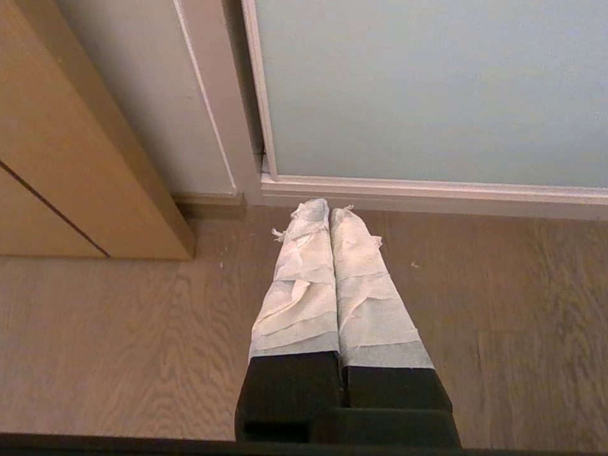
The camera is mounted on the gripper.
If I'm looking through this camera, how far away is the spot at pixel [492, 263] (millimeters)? 767 millimeters
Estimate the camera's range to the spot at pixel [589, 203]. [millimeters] 766 millimeters
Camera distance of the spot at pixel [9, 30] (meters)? 0.32 meters
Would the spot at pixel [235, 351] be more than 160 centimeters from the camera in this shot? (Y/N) N
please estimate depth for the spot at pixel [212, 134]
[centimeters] 61 centimeters
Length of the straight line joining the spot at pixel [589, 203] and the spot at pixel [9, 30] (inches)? 35 inches
